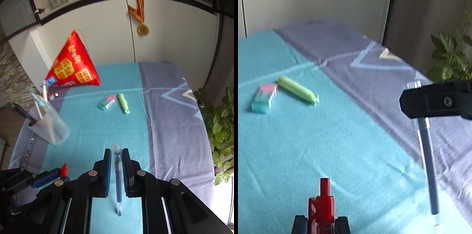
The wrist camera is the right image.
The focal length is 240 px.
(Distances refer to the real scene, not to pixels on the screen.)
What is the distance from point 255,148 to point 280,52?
0.208 meters

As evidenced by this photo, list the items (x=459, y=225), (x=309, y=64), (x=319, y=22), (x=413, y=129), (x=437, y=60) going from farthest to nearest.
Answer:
(x=437, y=60)
(x=319, y=22)
(x=309, y=64)
(x=413, y=129)
(x=459, y=225)

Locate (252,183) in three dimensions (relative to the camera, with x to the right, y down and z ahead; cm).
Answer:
(-9.2, 5.8, 19.6)

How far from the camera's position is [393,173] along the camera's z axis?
0.752 feet

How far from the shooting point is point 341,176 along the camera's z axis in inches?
8.56

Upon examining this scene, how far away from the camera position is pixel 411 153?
253mm

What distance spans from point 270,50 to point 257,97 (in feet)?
0.477

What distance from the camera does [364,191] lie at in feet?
0.683

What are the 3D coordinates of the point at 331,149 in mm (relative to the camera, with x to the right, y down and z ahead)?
(-23, 33, 241)

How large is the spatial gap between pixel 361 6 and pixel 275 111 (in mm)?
664

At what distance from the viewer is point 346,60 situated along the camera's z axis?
38.2cm

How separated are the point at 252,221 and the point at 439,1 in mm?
843

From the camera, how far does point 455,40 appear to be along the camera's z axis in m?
0.583

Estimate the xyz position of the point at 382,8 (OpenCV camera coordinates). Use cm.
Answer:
(11.3, -42.1, 85.4)

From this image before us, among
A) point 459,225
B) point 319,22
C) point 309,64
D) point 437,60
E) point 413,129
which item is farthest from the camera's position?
point 437,60

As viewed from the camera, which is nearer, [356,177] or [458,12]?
[356,177]

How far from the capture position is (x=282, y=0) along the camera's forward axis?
61.4 centimetres

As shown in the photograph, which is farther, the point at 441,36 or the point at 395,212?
the point at 441,36

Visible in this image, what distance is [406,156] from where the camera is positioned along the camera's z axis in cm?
24.8

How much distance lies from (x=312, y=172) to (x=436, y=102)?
138 mm

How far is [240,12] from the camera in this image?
1.837 feet

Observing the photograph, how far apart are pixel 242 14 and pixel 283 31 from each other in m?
0.223

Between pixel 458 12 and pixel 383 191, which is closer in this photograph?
pixel 383 191
